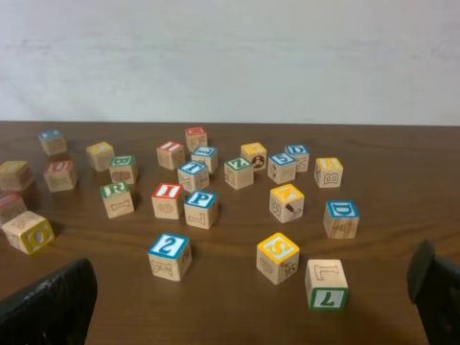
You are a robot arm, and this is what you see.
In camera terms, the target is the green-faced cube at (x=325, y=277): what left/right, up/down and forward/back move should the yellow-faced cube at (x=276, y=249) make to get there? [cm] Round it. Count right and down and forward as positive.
4, 2, -2
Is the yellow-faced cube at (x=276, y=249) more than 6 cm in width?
No.
